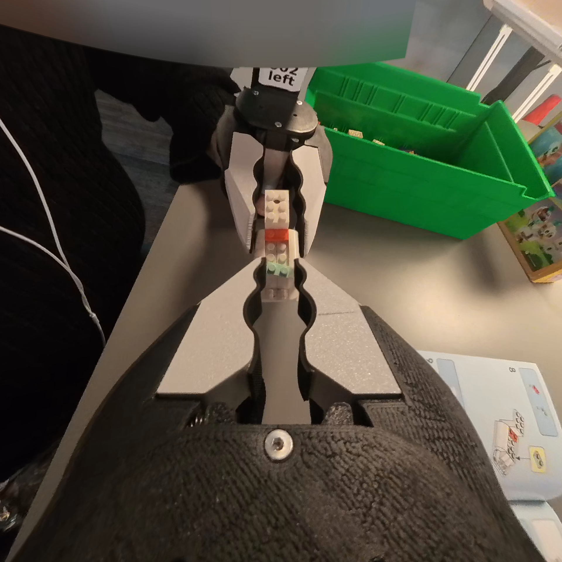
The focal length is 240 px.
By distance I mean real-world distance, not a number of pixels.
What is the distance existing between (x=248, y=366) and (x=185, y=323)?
31mm

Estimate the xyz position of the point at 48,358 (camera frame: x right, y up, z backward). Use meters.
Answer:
(-0.190, -0.063, -0.192)

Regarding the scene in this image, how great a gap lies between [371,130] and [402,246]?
22.9 centimetres

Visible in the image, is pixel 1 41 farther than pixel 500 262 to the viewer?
No

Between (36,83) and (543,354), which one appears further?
(543,354)

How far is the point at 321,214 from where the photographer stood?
32.9 cm

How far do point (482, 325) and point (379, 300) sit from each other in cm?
13.4

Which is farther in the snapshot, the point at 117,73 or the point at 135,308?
the point at 117,73

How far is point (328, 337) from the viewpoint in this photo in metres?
0.081

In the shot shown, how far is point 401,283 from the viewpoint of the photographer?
0.975 ft

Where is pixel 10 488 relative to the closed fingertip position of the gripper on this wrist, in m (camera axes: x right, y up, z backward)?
(-0.296, -0.241, -0.105)

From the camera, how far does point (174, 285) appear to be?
0.798 ft

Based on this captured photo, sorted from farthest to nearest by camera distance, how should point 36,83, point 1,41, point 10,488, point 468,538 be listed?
1. point 10,488
2. point 36,83
3. point 1,41
4. point 468,538

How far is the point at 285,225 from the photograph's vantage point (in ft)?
0.521

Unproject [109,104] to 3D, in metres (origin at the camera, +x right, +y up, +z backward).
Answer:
(-1.118, 1.151, -1.533)

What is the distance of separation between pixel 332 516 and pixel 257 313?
7.4cm

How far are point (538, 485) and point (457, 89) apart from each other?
484mm

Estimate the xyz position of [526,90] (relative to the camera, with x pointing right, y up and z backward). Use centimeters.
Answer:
(163.2, 126.2, -156.6)

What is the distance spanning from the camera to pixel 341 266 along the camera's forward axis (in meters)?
0.292

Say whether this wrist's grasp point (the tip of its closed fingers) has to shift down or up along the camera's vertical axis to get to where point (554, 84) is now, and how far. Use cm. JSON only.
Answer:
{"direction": "up", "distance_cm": 144.6}

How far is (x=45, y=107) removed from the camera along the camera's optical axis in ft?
0.587

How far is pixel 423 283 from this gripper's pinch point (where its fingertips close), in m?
0.238

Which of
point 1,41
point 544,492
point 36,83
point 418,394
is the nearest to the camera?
point 418,394

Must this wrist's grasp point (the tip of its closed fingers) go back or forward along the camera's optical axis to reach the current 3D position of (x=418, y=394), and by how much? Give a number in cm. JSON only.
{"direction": "back", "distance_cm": 9.0}

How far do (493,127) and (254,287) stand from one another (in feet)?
1.562

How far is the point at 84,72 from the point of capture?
21.5 centimetres

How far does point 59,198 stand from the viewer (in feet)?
0.626
